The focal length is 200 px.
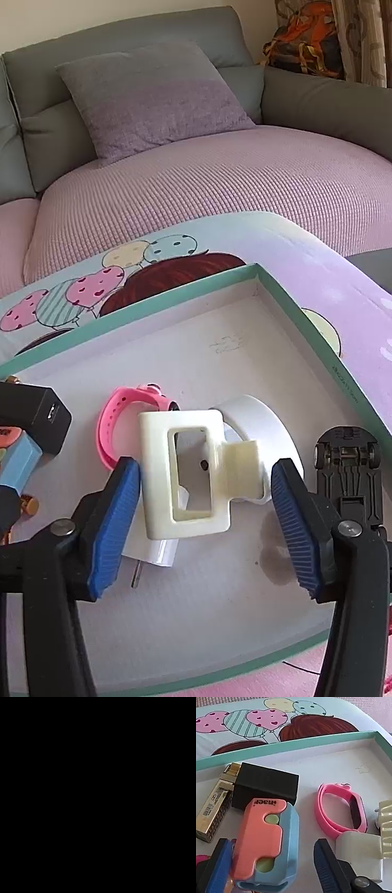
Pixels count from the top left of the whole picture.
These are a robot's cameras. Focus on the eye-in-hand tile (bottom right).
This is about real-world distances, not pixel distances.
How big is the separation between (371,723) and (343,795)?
0.720 feet

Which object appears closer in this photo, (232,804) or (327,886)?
(327,886)

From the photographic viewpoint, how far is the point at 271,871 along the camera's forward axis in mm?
113

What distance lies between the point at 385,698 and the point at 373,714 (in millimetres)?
98

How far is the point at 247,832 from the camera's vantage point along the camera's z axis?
13.0cm

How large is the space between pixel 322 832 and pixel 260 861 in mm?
89

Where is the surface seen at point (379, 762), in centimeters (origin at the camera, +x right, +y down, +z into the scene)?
(12.4, -4.5, 27.4)

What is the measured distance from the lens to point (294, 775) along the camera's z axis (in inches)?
6.74

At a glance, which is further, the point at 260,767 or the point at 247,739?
the point at 247,739

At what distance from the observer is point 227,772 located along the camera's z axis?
0.19m

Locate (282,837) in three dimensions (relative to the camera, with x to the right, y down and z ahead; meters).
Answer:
(-0.007, 0.027, 0.130)

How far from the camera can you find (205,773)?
0.19m

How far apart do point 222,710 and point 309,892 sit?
280 mm

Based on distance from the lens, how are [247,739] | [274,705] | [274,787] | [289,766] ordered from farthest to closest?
1. [274,705]
2. [247,739]
3. [289,766]
4. [274,787]

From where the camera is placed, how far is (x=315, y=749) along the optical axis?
243mm

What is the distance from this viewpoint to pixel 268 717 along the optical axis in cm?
29.0

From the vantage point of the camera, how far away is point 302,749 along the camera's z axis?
0.23 metres

